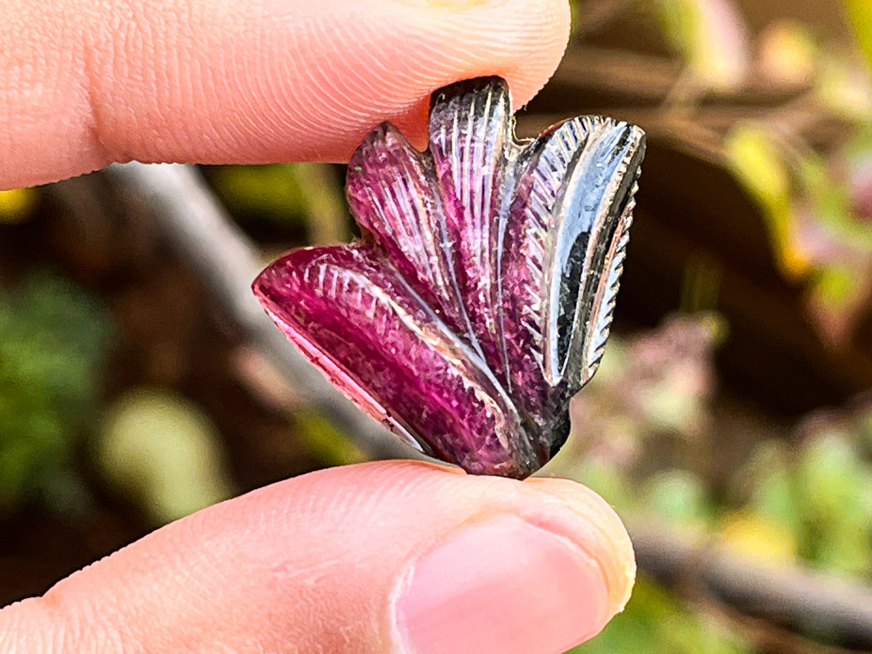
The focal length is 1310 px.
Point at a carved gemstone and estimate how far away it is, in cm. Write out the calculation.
Pixel: (470, 280)
Edge pixels: (386, 423), (571, 119)
Span in pixels = √((571 − 386)² + (423 − 119)²) = 356 px
Physical span ≈ 1.9 cm
Distance = focal length × physical span ÷ span in pixels = 1310 × 1.9 ÷ 356 = 7.0 cm
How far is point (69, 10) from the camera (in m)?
0.071
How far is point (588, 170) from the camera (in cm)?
7.0
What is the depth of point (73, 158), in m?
0.076
